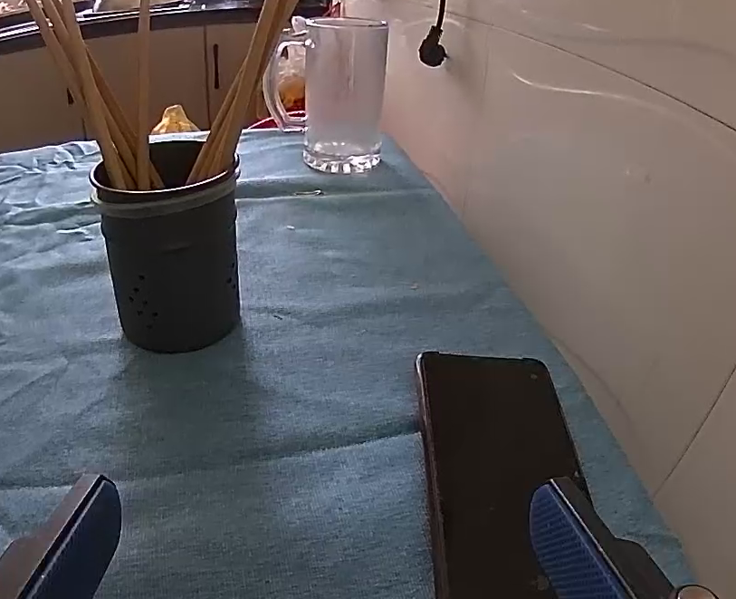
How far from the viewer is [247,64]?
0.889ft

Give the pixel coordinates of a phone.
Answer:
[488,480]

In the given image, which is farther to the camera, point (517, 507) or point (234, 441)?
point (234, 441)

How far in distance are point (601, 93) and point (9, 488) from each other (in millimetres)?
503

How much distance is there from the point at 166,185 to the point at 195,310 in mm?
80

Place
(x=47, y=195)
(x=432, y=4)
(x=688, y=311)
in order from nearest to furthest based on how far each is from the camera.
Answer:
(x=688, y=311)
(x=47, y=195)
(x=432, y=4)

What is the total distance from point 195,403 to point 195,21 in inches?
53.88

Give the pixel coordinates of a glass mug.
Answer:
[345, 94]

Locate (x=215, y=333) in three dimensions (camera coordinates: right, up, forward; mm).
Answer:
(-87, -19, 307)

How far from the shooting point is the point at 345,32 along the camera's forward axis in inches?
18.42

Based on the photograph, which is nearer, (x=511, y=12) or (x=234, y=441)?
(x=234, y=441)

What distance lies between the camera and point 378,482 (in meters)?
0.239

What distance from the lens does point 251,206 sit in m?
0.456

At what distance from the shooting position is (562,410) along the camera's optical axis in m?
0.274

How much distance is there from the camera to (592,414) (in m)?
0.285

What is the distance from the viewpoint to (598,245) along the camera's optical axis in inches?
18.10

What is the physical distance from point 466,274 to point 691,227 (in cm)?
17.2

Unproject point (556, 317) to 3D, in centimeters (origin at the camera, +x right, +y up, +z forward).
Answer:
(19.0, -1.7, 53.8)

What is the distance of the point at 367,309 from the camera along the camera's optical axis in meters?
0.352
